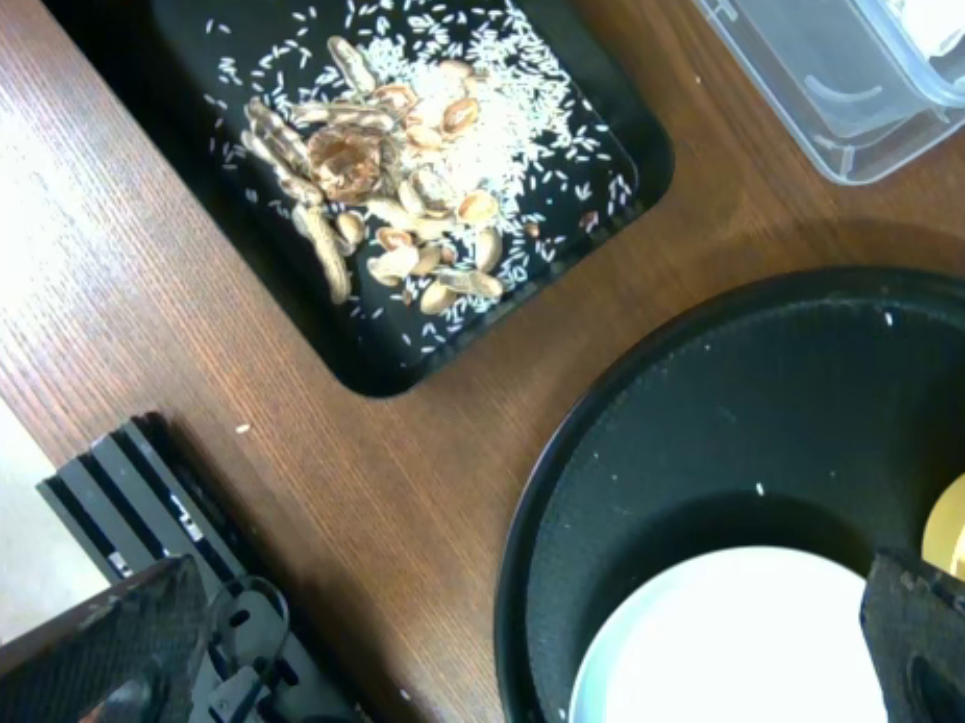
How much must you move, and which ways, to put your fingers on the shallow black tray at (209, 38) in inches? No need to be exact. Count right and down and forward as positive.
[-7, -3, +12]
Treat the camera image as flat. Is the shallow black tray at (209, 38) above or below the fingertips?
above
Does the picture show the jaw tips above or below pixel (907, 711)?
above
